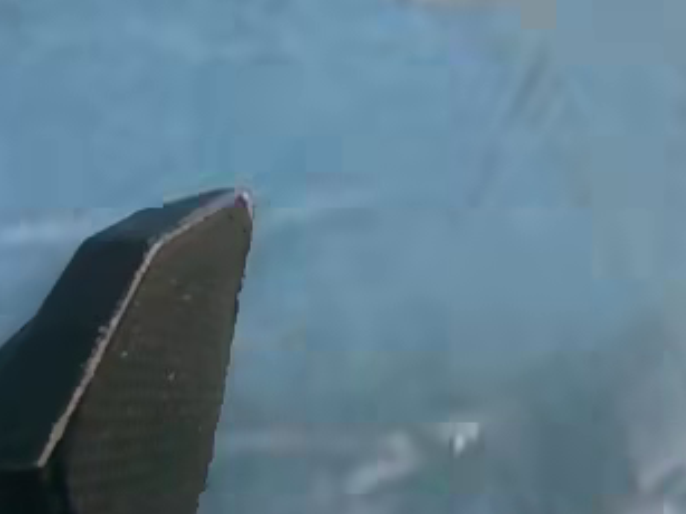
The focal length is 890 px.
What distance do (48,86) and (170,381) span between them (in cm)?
5.2

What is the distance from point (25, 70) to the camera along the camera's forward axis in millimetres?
116

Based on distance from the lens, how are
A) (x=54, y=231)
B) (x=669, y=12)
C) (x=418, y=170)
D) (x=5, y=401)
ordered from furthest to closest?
(x=669, y=12), (x=418, y=170), (x=54, y=231), (x=5, y=401)

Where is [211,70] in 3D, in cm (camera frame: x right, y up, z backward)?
(-1.8, 2.6, -12.4)

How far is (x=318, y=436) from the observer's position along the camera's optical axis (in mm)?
106

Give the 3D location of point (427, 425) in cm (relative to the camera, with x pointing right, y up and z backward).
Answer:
(1.1, -2.1, -11.0)

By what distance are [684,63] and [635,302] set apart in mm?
58

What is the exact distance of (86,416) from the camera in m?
0.066

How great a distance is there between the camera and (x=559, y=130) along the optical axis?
0.141m

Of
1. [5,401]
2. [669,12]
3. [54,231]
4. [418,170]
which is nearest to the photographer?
[5,401]

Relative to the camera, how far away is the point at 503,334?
0.119m

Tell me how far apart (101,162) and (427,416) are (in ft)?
0.168

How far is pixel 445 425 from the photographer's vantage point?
0.365 ft

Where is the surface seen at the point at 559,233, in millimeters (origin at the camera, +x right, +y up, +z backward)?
(33, 4, -130)

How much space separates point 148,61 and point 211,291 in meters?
0.043

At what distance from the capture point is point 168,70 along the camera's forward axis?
0.122 m

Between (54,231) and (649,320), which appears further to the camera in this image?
(649,320)

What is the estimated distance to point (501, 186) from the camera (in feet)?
0.430

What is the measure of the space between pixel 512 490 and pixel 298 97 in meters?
0.061

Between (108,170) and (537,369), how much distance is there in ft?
0.201

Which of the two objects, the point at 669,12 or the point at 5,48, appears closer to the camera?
the point at 5,48

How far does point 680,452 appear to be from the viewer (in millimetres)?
122

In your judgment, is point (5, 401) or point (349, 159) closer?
point (5, 401)
